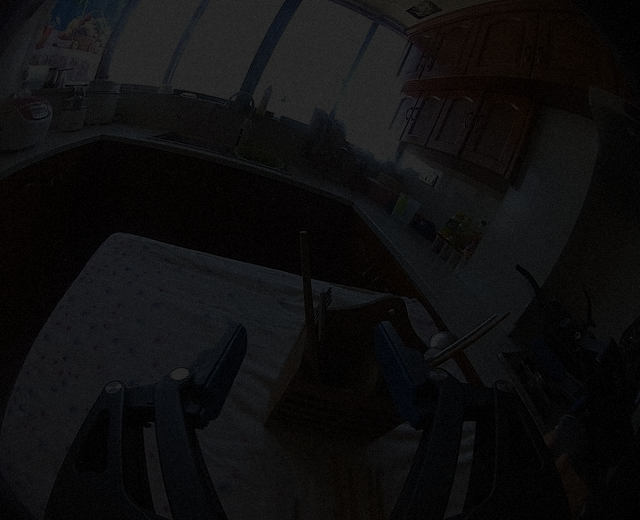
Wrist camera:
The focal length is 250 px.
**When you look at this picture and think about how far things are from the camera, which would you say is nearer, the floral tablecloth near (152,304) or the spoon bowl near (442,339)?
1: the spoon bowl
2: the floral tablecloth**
1

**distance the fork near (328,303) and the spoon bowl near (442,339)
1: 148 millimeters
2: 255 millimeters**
1

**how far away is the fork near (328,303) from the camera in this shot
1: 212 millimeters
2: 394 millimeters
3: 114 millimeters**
1

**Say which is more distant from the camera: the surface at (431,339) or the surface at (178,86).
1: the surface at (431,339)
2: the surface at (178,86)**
2

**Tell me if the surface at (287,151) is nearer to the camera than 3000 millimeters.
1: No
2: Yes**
2

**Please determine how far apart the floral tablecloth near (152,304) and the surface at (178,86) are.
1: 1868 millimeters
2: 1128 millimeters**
1

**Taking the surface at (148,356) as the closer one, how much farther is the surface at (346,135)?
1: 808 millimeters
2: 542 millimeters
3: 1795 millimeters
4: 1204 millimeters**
4

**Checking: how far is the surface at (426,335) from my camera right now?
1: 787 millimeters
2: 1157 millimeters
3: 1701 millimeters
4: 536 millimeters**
4

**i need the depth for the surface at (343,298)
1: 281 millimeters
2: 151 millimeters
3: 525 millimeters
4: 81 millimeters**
3

